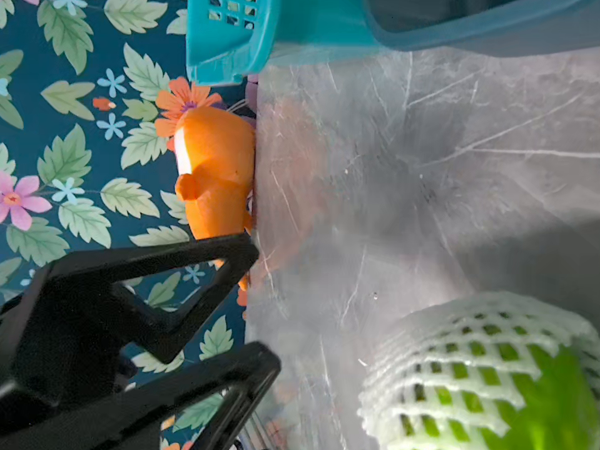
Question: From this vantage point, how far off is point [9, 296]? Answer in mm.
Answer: Roughly 653 millimetres from the viewpoint.

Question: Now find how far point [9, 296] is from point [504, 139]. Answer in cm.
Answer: About 65.8 centimetres, straight-line.

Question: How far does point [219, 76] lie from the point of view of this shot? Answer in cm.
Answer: Approximately 27.7 centimetres.

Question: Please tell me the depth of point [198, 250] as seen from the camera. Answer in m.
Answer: I'd say 0.226 metres.

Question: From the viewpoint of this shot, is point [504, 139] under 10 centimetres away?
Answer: Nope.

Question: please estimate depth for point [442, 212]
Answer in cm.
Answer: That's 23.2 centimetres.

